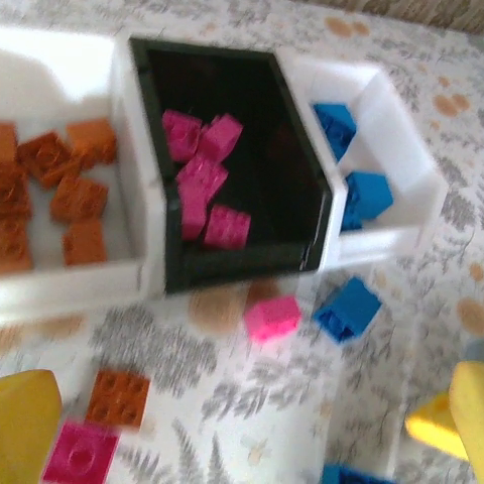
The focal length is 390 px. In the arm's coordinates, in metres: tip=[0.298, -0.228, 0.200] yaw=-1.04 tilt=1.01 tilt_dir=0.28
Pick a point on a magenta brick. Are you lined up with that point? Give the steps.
Magenta brick: pixel (275, 317)
Going straight down, the gripper lands at: (147, 435)
Offset right in the image ≈ 0.076 m
Offset up in the image ≈ 0.074 m
Image right, in the arm's axes = (cos(yaw), sin(yaw)) = (cos(-1.04), sin(-1.04)) = (0.506, -0.862)
Image up, in the arm's axes = (-sin(yaw), cos(yaw)) = (0.862, 0.506)
Move = offset right × image right + offset up × image up = 0.076 × (0.506, -0.862) + 0.074 × (0.862, 0.506) = (0.102, -0.028) m
Goal = tip + move = (0.298, -0.228) + (0.102, -0.028) = (0.400, -0.256) m
Distance to move = √(0.102² + (-0.028)²) = 0.106 m
Lined up (within 0.02 m)? 0.106 ≥ 0.02, so no
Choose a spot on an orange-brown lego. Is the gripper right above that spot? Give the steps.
Orange-brown lego: pixel (118, 397)
Going straight down, the gripper lands at: (147, 435)
Offset right in the image ≈ -0.022 m
Offset up in the image ≈ 0.018 m
Image right, in the arm's axes = (cos(yaw), sin(yaw)) = (cos(-1.04), sin(-1.04)) = (0.506, -0.862)
Image up, in the arm's axes = (-sin(yaw), cos(yaw)) = (0.862, 0.506)
Move = offset right × image right + offset up × image up = -0.022 × (0.506, -0.862) + 0.018 × (0.862, 0.506) = (0.004, 0.028) m
Goal = tip + move = (0.298, -0.228) + (0.004, 0.028) = (0.302, -0.200) m
Distance to move = √(0.004² + 0.028²) = 0.028 m
Lined up (within 0.02 m)? 0.028 ≥ 0.02, so no
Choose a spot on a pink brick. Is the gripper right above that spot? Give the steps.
Pink brick: pixel (228, 226)
Going straight down, the gripper lands at: (147, 435)
Offset right in the image ≈ 0.042 m
Offset up in the image ≈ 0.145 m
Image right, in the arm's axes = (cos(yaw), sin(yaw)) = (cos(-1.04), sin(-1.04)) = (0.506, -0.862)
Image up, in the arm's axes = (-sin(yaw), cos(yaw)) = (0.862, 0.506)
Move = offset right × image right + offset up × image up = 0.042 × (0.506, -0.862) + 0.145 × (0.862, 0.506) = (0.146, 0.037) m
Goal = tip + move = (0.298, -0.228) + (0.146, 0.037) = (0.444, -0.191) m
Distance to move = √(0.146² + 0.037²) = 0.151 m
Lined up (within 0.02 m)? 0.151 ≥ 0.02, so no
